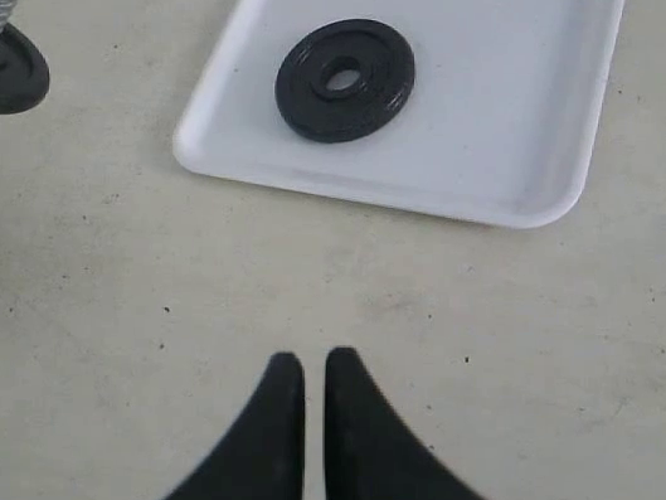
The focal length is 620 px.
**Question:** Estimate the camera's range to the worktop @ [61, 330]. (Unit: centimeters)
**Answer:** 39.3 cm

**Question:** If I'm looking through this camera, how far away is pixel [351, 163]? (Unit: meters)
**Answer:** 0.381 m

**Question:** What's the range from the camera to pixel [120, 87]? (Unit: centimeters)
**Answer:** 47.2 cm

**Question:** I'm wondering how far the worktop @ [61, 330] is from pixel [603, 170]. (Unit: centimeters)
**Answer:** 33.5 cm

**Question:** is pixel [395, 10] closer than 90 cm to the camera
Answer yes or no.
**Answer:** yes

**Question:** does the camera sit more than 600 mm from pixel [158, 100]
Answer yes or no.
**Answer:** no

